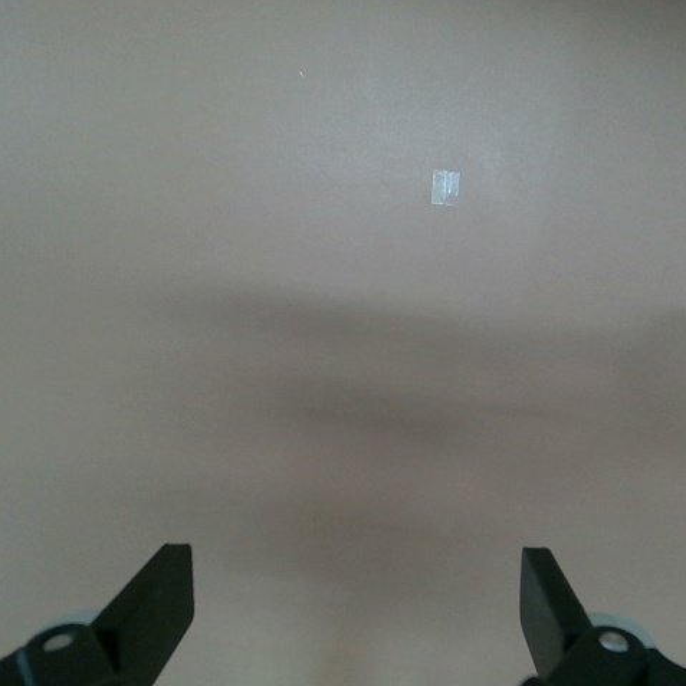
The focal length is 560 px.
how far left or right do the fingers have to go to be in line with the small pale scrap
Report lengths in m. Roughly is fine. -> right: 0.06 meters
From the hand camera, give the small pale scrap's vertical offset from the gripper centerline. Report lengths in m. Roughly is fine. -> up: 0.18 meters
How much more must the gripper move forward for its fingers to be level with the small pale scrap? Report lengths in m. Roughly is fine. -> 0.37 meters
